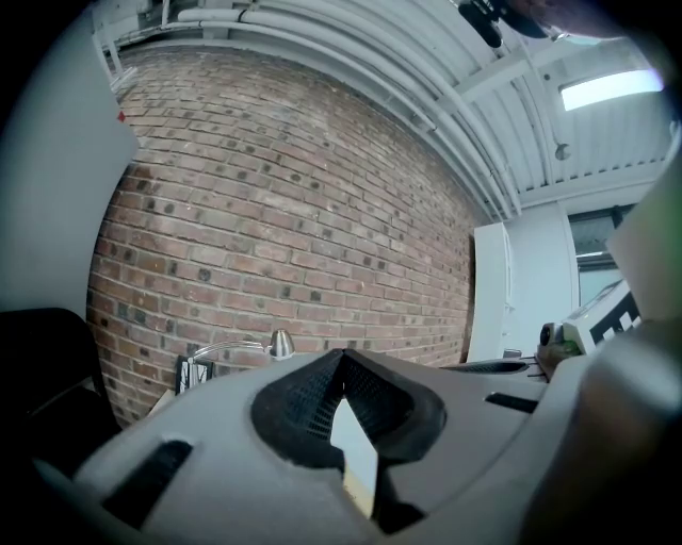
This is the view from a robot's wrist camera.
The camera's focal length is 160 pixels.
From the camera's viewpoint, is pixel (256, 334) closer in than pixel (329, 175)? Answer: yes
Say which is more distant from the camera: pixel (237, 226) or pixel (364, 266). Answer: pixel (364, 266)
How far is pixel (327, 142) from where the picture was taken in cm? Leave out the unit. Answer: 60.9
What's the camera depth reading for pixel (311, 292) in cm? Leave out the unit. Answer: 54.0
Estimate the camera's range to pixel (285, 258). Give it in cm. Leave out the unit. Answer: 50.5
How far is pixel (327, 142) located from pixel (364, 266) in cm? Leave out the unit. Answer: 59.0
